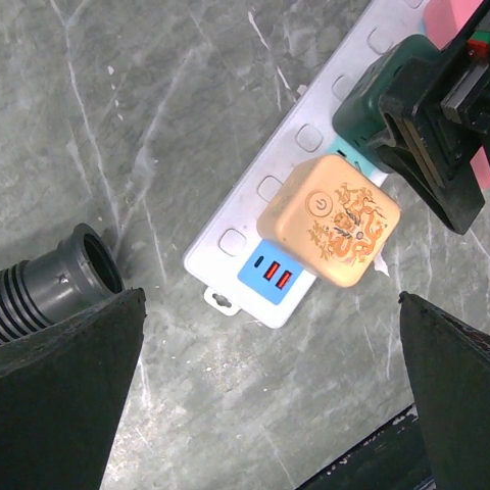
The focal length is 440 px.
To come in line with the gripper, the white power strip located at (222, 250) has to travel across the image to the right.
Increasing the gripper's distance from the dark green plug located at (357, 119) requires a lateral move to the left.
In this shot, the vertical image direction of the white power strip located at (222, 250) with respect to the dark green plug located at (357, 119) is down.
